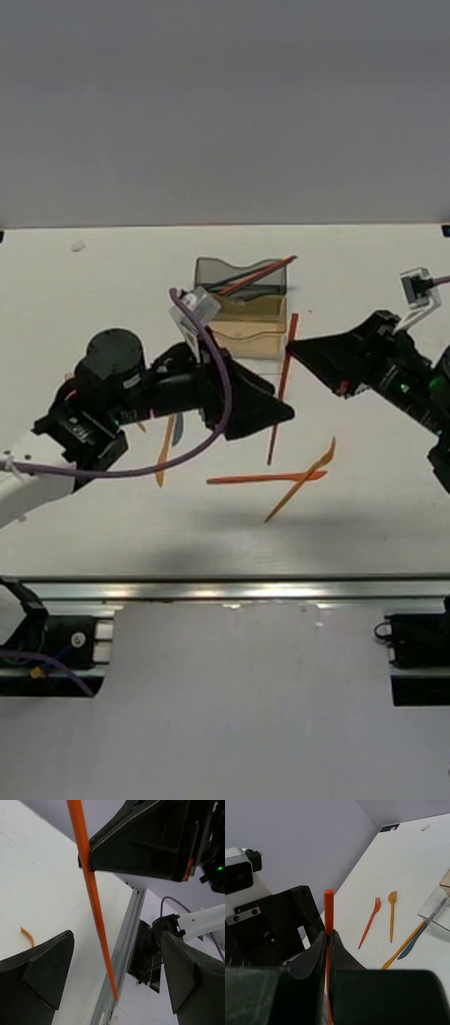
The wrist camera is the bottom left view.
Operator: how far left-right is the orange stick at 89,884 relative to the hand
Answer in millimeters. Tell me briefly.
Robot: 17 millimetres left, approximately.
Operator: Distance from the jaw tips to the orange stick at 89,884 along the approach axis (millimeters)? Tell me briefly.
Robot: 11 millimetres forward.
